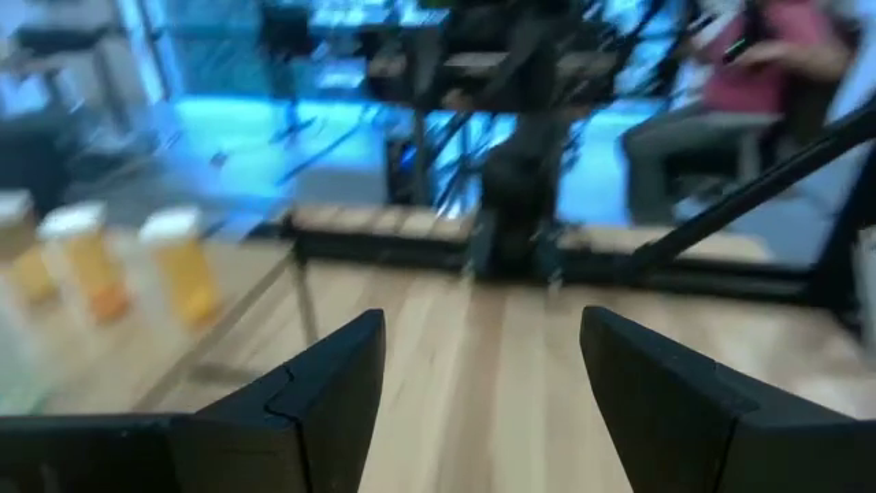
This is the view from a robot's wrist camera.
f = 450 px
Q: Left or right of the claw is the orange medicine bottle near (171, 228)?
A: left
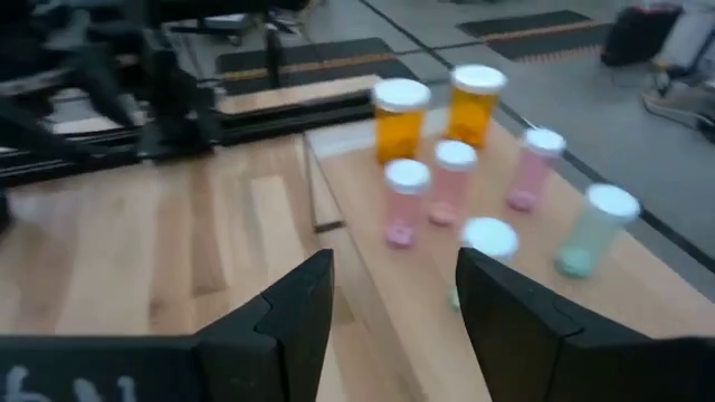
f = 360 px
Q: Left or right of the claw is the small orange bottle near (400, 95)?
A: right
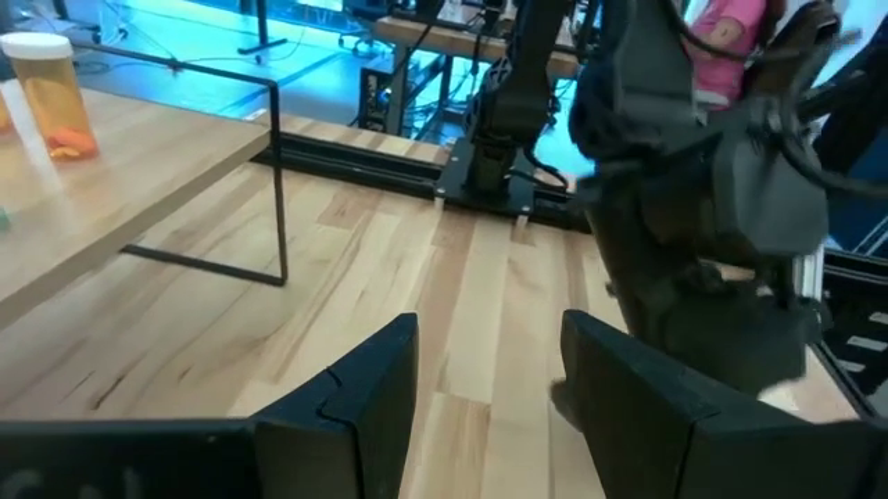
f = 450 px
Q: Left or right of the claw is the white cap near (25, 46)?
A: left
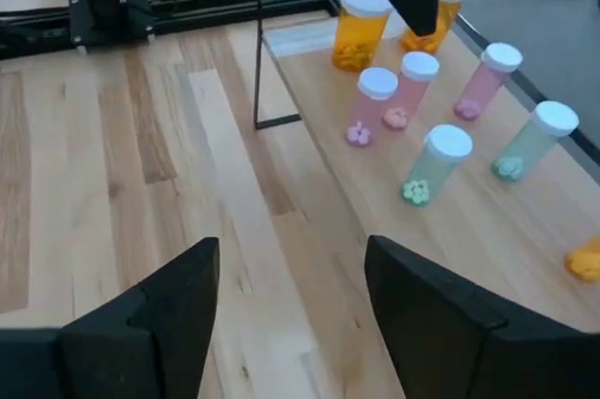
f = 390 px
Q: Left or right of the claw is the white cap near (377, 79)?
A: right
